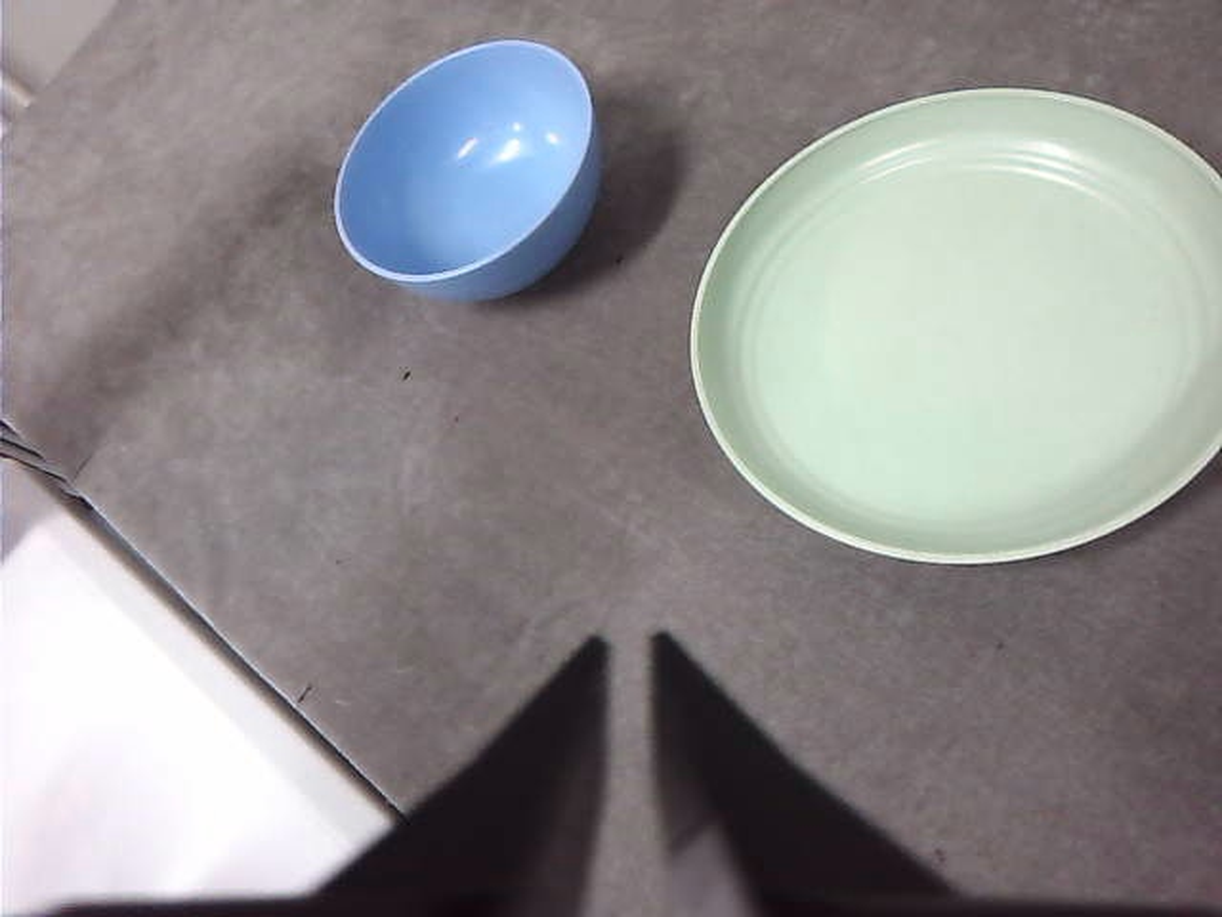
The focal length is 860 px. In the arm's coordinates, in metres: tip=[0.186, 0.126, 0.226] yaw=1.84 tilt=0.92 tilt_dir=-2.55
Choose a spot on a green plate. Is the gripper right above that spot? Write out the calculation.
Green plate: pixel (957, 323)
Spot straight below the gripper: (852, 806)
Gap right in the picture ~ 0.062 m
Gap up in the picture ~ 0.174 m
Picture right, in the arm's axes = (cos(yaw), sin(yaw)) = (cos(1.84), sin(1.84)) = (-0.266, 0.964)
Picture up, in the arm's axes = (-sin(yaw), cos(yaw)) = (-0.964, -0.266)
Move = gap right * picture right + gap up * picture up = 0.062 * (-0.266, 0.964) + 0.174 * (-0.964, -0.266) = (-0.184, 0.013) m
Goal = tip + move = (0.186, 0.126) + (-0.184, 0.013) = (0.002, 0.139) m
Length of the move = sqrt((-0.184)**2 + 0.013**2) = 0.184 m
Lined up (within 0.02 m)? 0.184 >= 0.02, so no
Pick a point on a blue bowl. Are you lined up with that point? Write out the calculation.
Blue bowl: pixel (468, 172)
Spot straight below the gripper: (852, 806)
Gap right in the picture ~ -0.159 m
Gap up in the picture ~ 0.314 m
Picture right, in the arm's axes = (cos(yaw), sin(yaw)) = (cos(1.84), sin(1.84)) = (-0.266, 0.964)
Picture up, in the arm's axes = (-sin(yaw), cos(yaw)) = (-0.964, -0.266)
Move = gap right * picture right + gap up * picture up = -0.159 * (-0.266, 0.964) + 0.314 * (-0.964, -0.266) = (-0.260, -0.237) m
Goal = tip + move = (0.186, 0.126) + (-0.260, -0.237) = (-0.074, -0.111) m
Length of the move = sqrt((-0.260)**2 + (-0.237)**2) = 0.352 m
Lined up (within 0.02 m)? 0.352 >= 0.02, so no
